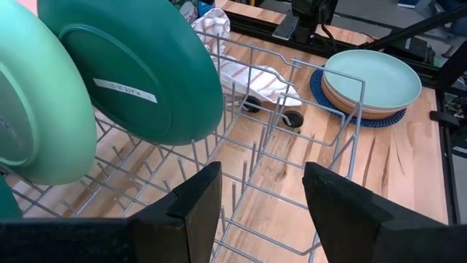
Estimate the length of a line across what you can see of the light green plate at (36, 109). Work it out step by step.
True span ≈ 16.6 cm
Edges: (48, 28), (48, 185)
Apparent span = 185 − 28 = 157 px
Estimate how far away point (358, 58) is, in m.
0.56
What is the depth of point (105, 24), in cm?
21.2
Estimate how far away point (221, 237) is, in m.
0.36
